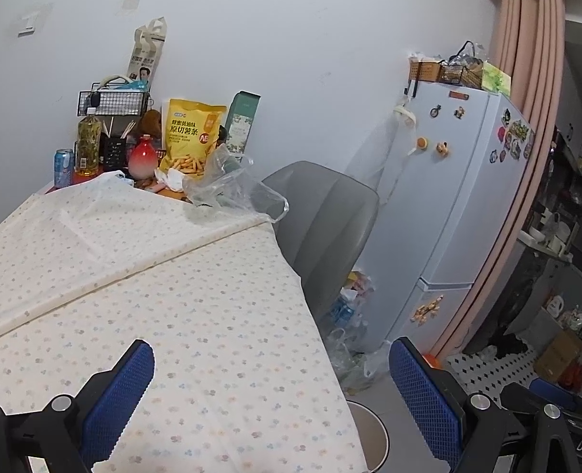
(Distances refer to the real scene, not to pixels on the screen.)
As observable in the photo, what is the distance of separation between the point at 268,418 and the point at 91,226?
0.538m

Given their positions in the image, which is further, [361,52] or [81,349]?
[361,52]

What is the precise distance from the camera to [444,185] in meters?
1.104

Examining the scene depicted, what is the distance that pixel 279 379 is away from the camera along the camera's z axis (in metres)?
0.357

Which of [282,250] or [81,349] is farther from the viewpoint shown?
[282,250]

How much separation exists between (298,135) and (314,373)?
1.096 m

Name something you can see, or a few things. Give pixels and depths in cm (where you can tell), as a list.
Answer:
- wire rack [111,100]
- yellow snack bag [193,136]: 91.5 cm
- oil bottle [88,143]: 77.3 cm
- crumpled clear plastic bag [234,187]
- blue can [64,167]: 64.5 cm
- flowered cloth [126,297]: 40.0 cm

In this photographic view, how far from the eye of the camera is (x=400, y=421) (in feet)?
3.704

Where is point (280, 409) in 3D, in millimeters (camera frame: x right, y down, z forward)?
(-10, 209, 312)

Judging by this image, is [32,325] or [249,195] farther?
[249,195]

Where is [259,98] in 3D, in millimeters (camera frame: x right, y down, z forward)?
(-118, -548, 1075)

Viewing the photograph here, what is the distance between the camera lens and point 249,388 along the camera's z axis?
1.084 ft

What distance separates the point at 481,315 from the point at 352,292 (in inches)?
35.40

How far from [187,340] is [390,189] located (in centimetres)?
118.4

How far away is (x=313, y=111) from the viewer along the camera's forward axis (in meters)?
1.237

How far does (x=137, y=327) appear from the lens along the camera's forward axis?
1.175 feet

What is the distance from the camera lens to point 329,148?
4.397 feet

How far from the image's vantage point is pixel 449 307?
1.324m
